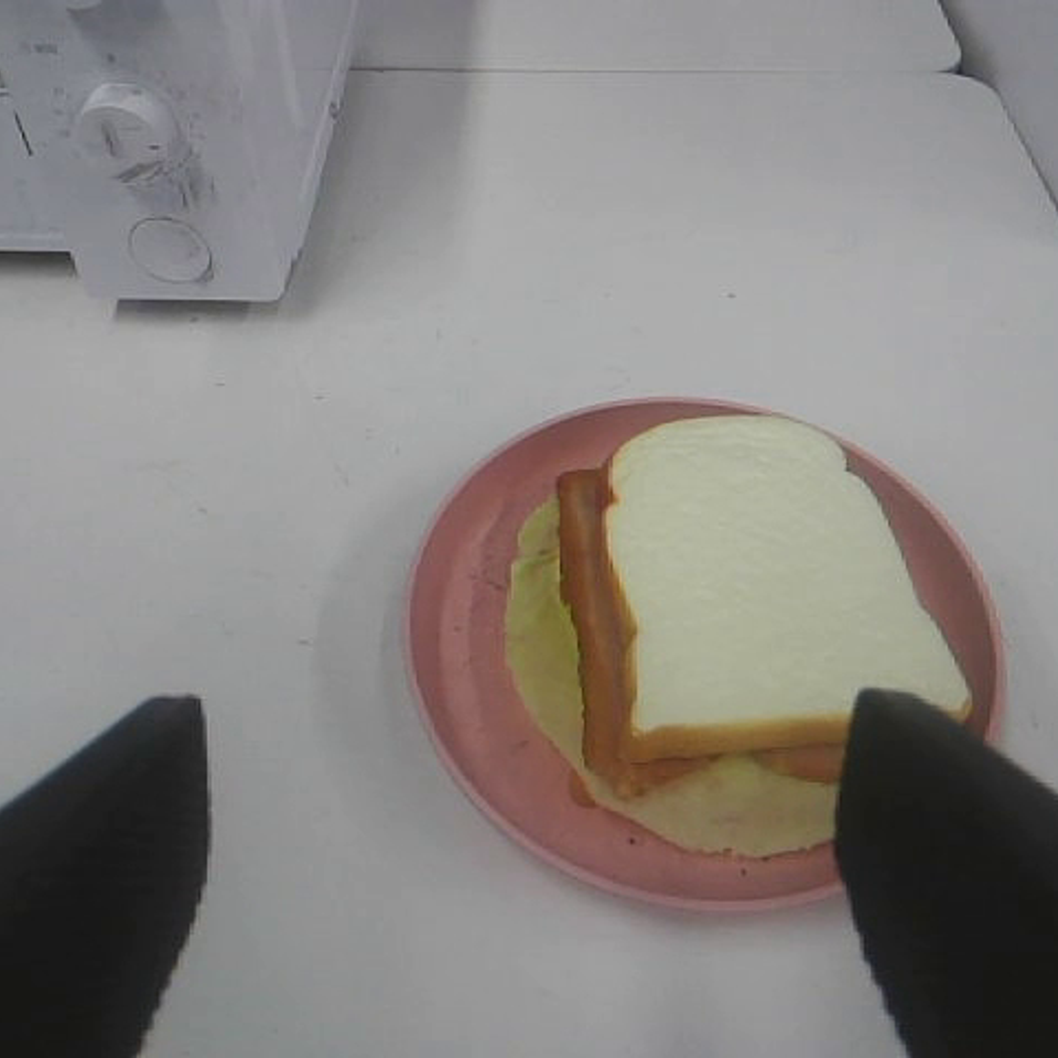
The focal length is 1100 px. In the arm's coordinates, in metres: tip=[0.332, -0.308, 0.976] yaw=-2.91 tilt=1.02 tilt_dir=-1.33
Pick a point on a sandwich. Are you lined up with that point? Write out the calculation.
Sandwich: at (768, 583)
Going straight down, the gripper lands: below the image
Error right in the image ≈ 0.087 m
Error up in the image ≈ 0.150 m
Image right, in the arm's axes = (cos(yaw), sin(yaw)) = (cos(-2.91), sin(-2.91)) = (-0.973, -0.230)
Image up, in the arm's axes = (-sin(yaw), cos(yaw)) = (0.230, -0.973)
Move = error right * image right + error up * image up = 0.087 * (-0.973, -0.230) + 0.150 * (0.230, -0.973) = (-0.050, -0.166) m
Target = tip + move = (0.332, -0.308) + (-0.050, -0.166) = (0.282, -0.474) m
Distance to move = sqrt((-0.050)^2 + (-0.166)^2) = 0.173 m
Lined up (within 0.02 m)? 0.173 >= 0.02, so no
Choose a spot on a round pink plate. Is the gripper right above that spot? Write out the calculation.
Round pink plate: at (481, 664)
Going straight down, the gripper lands: below the image
Error right in the image ≈ -0.010 m
Error up in the image ≈ 0.141 m
Image right, in the arm's axes = (cos(yaw), sin(yaw)) = (cos(-2.91), sin(-2.91)) = (-0.973, -0.230)
Image up, in the arm's axes = (-sin(yaw), cos(yaw)) = (0.230, -0.973)
Move = error right * image right + error up * image up = -0.010 * (-0.973, -0.230) + 0.141 * (0.230, -0.973) = (0.042, -0.135) m
Target = tip + move = (0.332, -0.308) + (0.042, -0.135) = (0.374, -0.443) m
Distance to move = sqrt(0.042^2 + (-0.135)^2) = 0.141 m
Lined up (within 0.02 m)? 0.141 >= 0.02, so no
